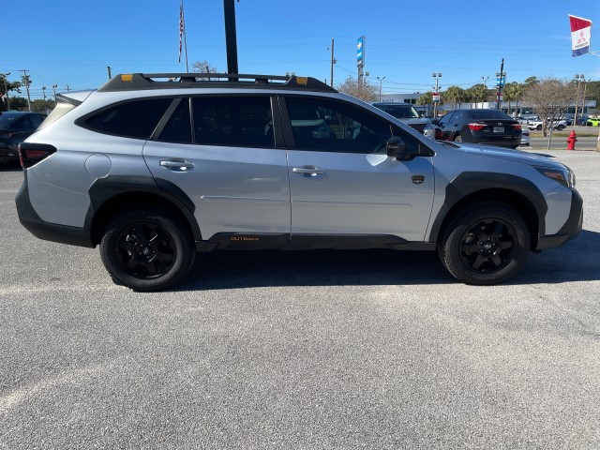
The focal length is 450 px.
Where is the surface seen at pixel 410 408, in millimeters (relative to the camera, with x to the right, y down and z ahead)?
(628, 1044, 2562)

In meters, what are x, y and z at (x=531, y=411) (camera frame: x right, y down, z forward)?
(1.31, 1.05, 2.54)

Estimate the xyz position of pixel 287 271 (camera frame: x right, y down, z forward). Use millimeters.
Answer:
(-133, 488, 4727)

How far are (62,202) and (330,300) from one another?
250 centimetres

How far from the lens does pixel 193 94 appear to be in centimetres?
403

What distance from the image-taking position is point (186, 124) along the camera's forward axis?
399 cm

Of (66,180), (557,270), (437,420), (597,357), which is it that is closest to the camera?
(437,420)

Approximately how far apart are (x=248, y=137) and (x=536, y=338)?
2.83 meters

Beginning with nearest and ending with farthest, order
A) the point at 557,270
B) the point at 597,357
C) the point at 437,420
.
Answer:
the point at 437,420
the point at 597,357
the point at 557,270

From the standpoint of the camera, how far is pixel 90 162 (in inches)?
151

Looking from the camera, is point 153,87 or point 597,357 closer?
point 597,357

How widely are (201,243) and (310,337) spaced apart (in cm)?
141

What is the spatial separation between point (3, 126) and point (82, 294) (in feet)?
33.1

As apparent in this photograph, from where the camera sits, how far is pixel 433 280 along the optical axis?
4504 mm

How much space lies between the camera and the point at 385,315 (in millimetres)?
3707

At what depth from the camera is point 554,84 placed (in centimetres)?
3241

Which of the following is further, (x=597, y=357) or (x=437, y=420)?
(x=597, y=357)

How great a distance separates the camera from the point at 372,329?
136 inches

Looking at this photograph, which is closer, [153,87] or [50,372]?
[50,372]

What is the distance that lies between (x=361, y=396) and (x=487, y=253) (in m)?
2.26

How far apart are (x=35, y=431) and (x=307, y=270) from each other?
288 centimetres

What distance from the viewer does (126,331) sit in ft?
11.2

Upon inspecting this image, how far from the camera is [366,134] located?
13.4ft
